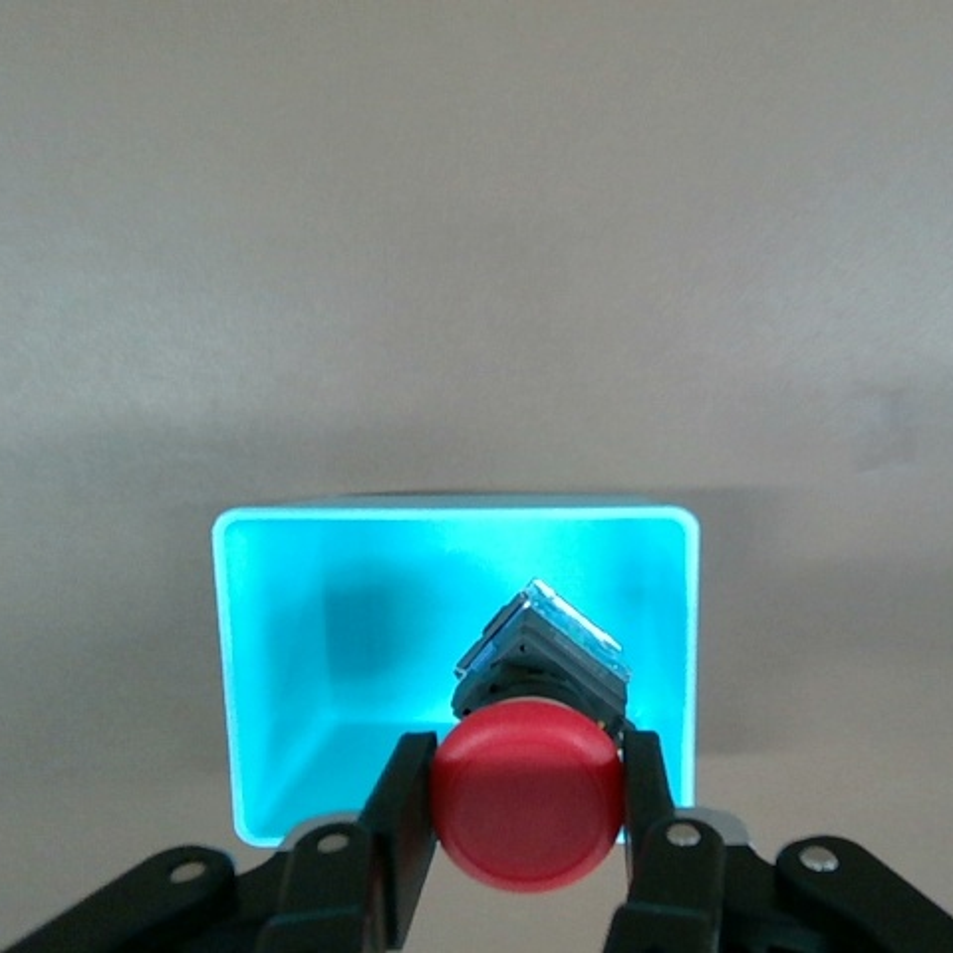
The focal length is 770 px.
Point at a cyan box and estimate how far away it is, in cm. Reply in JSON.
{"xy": [358, 596], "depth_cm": 29.4}
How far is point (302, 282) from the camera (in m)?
0.279
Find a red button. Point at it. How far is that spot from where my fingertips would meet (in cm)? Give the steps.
Where the fingertips would meet: pixel (529, 776), depth ≈ 16.4 cm
Red button: pixel (525, 775), depth ≈ 13.9 cm
Forward = object depth − fingertip depth = 13.9 − 16.4 = -2.5 cm
Right of the fingertips ≈ 0.1 cm
Down from the fingertips ≈ -1.0 cm
Total distance = √(forward² + right² + down²) = √((-2.5)² + 0.1² + (-1.0)²) = 2.7 cm
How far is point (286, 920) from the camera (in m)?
0.091
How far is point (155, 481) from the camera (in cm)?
28.8
